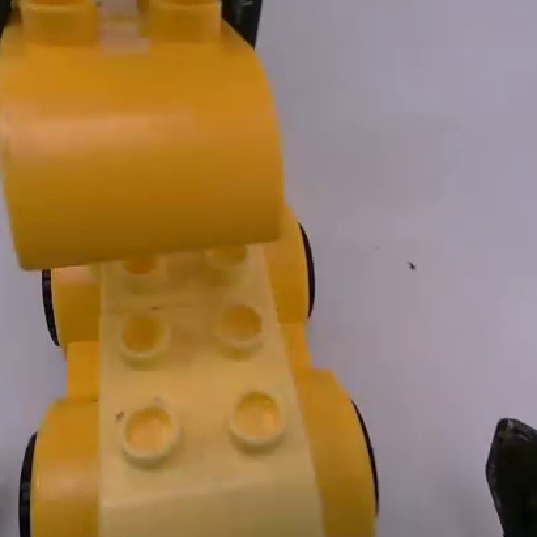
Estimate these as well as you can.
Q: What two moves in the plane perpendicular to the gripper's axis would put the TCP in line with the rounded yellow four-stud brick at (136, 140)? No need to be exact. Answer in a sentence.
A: I'd say 1 centimetre to the left and 6 centimetres up.
